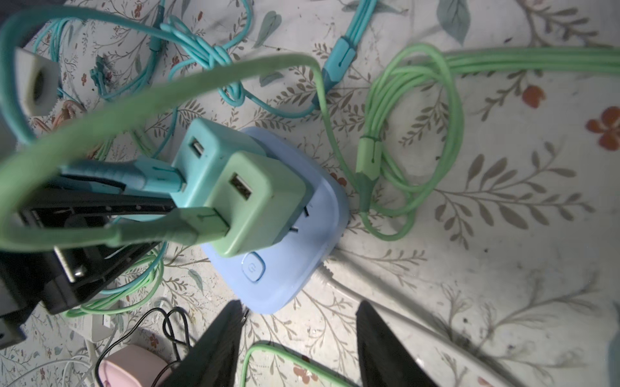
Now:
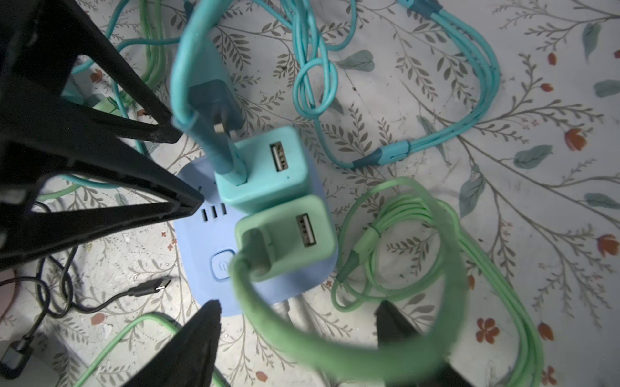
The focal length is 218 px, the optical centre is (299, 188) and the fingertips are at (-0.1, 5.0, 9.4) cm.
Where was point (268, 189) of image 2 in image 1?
[202, 176]
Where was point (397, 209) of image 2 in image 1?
[378, 100]
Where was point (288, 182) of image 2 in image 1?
[210, 159]
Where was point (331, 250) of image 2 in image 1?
[268, 186]
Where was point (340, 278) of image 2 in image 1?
[364, 209]
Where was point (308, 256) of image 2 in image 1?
[255, 206]
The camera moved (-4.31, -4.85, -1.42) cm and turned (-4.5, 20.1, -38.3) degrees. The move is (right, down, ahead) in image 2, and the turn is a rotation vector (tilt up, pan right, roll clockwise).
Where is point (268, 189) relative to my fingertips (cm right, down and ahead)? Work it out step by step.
Same point in image 1: (202, 176)
Lens distortion: small
Corrected for the turn = (202, 176) rotated by (4.5, -20.1, 38.3) degrees = (138, 52)
Shift in y = 52 - 189 = -137 px
Pixels from centre = 52 - 188 = -136 px
Depth = (focal length * move down - pixels from centre * move ahead) / shift = (218 * (-4.85) - (-136) * (-1.42)) / (-137) = (-1057.3 - 193.12) / (-137) = -1250.42 / (-137) = 9.1 cm
Right of the camera = (x - centre x) * depth / focal length = (268 - 299) * 9.1 / 218 = -1.3 cm
Down from the camera = (y - centre y) * depth / focal length = (189 - 188) * 9.1 / 218 = 0.0 cm
Offset = (right, down, depth) - fingertips = (-1.3, 0.0, 9.1) - (-0.1, 5.0, 9.4) = (-1.2, -5.0, -0.3) cm
Would closing now pinch that exact spot? no
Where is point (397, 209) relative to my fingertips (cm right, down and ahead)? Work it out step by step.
Same point in image 1: (378, 100)
Lens distortion: small
Corrected for the turn = (378, 100) rotated by (4.5, -20.1, 38.3) degrees = (344, 131)
Shift in y = 131 - 209 = -78 px
Pixels from centre = 131 - 188 = -57 px
Depth = (focal length * move down - pixels from centre * move ahead) / shift = (218 * (-4.85) - (-57) * (-1.42)) / (-78) = (-1057.3 - 80.94) / (-78) = -1138.24 / (-78) = 14.6 cm
Right of the camera = (x - centre x) * depth / focal length = (397 - 299) * 14.6 / 218 = 6.6 cm
Down from the camera = (y - centre y) * depth / focal length = (209 - 188) * 14.6 / 218 = 1.4 cm
Offset = (right, down, depth) - fingertips = (6.6, 1.4, 14.6) - (-0.1, 5.0, 9.4) = (6.7, -3.6, 5.2) cm
Would closing now pinch that exact spot? no
